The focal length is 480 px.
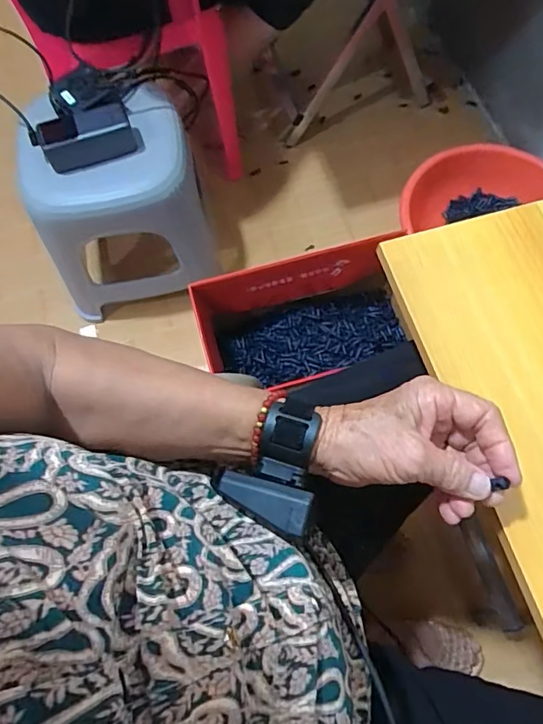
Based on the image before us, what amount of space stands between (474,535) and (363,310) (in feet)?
1.443

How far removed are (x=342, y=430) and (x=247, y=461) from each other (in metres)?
0.079

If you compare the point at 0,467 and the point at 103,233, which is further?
the point at 103,233

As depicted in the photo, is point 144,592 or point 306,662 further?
point 306,662

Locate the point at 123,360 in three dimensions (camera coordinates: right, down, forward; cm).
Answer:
(-10.1, -0.1, 32.3)

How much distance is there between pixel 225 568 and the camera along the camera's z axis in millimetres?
285

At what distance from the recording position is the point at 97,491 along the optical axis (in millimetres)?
259

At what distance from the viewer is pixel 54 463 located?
0.259 m

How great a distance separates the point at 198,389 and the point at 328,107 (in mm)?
1047

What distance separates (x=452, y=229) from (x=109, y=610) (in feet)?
1.320

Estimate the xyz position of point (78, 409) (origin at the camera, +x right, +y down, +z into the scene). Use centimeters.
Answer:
(-12.8, 3.2, 31.5)

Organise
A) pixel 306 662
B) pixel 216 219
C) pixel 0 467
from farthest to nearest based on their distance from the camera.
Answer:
pixel 216 219, pixel 306 662, pixel 0 467

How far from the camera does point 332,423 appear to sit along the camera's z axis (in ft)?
1.049

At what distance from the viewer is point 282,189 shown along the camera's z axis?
1.062 meters

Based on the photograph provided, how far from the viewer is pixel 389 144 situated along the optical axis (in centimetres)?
110.8

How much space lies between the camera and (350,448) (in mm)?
311

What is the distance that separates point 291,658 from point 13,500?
7.19 inches

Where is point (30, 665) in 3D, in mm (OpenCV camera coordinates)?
(-97, 122, 188)

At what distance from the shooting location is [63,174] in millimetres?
733

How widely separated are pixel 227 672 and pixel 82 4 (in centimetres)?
84.0

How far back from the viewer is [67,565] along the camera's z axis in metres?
0.223

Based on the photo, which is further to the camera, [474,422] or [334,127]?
[334,127]

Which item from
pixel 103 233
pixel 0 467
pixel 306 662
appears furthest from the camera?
pixel 103 233
